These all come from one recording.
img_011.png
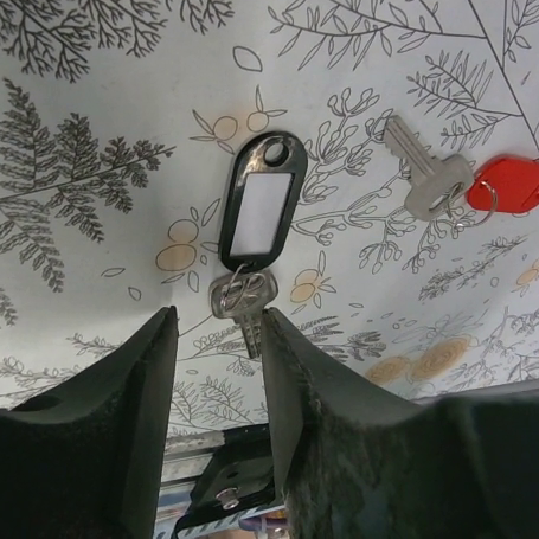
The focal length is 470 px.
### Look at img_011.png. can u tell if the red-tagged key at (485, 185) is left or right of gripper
right

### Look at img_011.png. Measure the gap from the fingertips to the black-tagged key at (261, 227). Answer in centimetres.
3.2

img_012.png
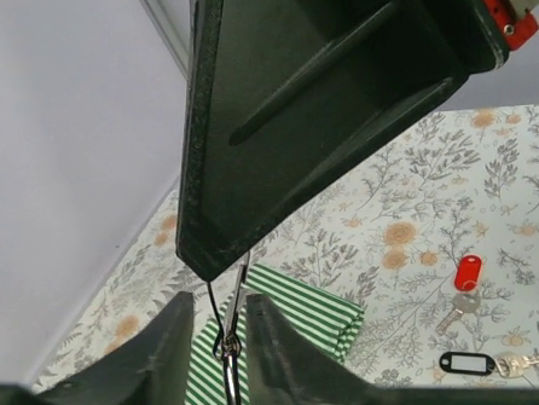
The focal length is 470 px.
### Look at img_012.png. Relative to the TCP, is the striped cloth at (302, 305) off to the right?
Yes

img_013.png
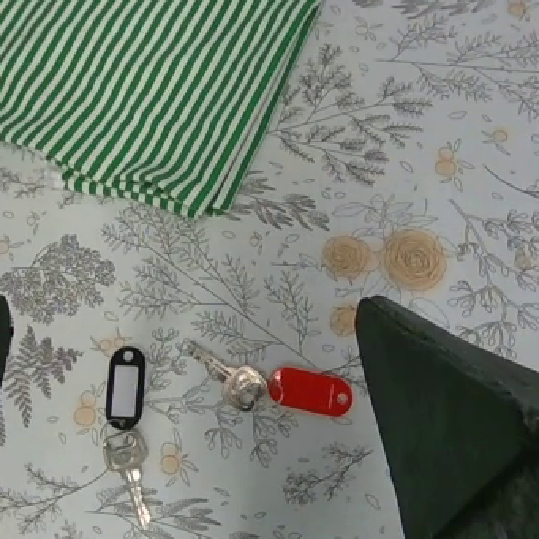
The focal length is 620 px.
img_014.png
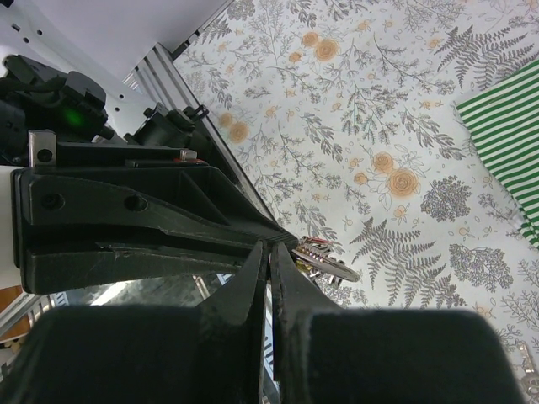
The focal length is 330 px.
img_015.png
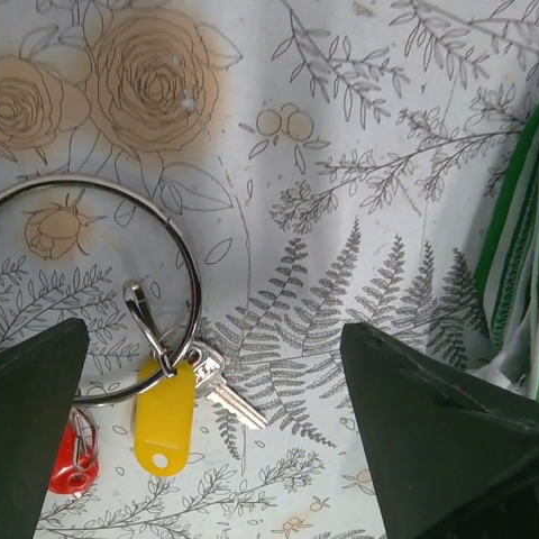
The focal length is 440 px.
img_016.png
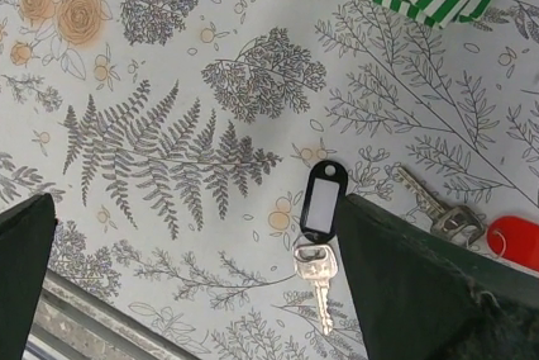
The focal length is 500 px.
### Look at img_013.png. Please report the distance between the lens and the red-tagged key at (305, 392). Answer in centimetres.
35.8

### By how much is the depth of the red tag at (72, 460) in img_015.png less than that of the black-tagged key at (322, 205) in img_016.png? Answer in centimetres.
11.7

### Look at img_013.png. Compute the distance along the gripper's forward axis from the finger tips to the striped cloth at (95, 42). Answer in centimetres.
29.9

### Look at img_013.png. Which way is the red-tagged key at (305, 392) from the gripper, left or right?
right

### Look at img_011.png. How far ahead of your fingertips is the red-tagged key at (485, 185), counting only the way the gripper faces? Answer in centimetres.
4.7

